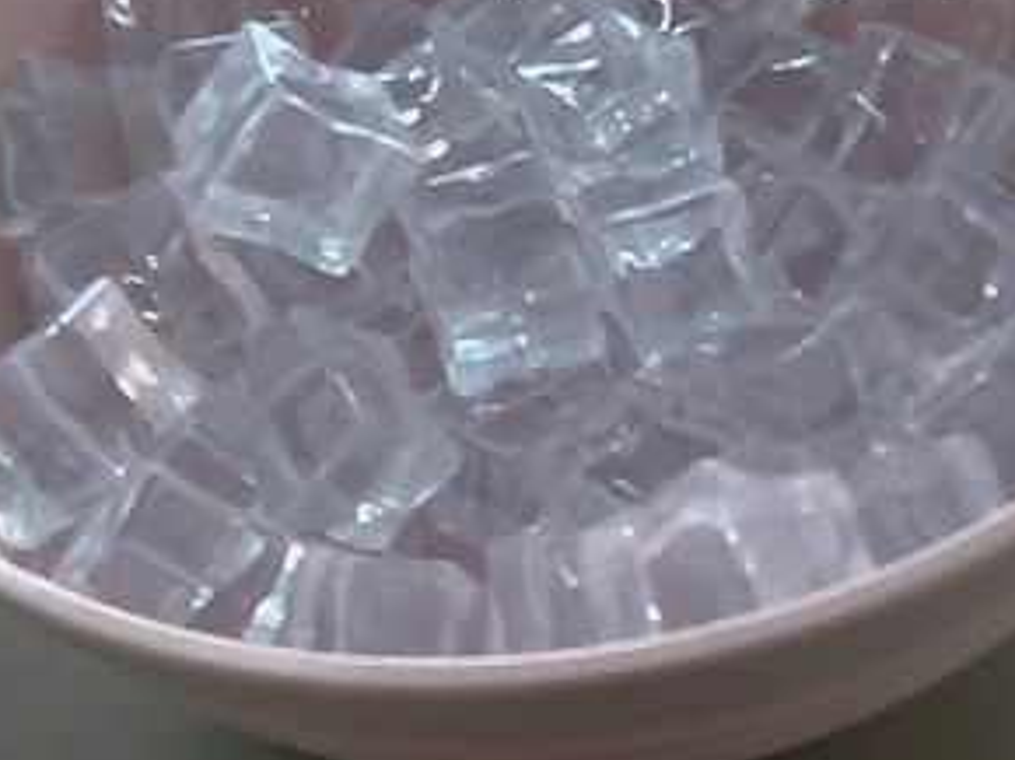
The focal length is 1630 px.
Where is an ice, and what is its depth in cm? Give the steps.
Position in the image: (40, 439)
Opposite edges: (0, 356), (113, 481)
Apparent size = √((113 − 0)² + (481 − 356)²) = 169 px
Real size ≈ 2.1 cm
Depth = focal length × real size / apparent size = 1630 × 2.1 / 169 = 20.3 cm
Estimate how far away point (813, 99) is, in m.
0.250
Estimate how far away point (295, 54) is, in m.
0.250
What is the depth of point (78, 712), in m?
0.260
